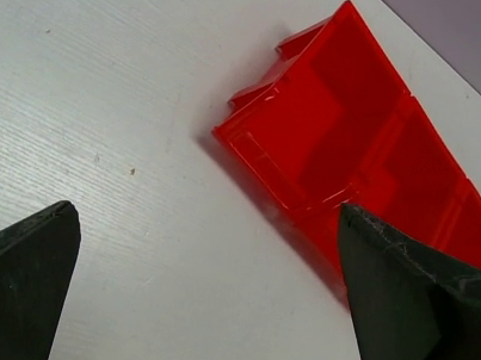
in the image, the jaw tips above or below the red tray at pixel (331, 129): below
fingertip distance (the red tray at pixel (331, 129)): 15.2 inches
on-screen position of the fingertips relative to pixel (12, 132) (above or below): below
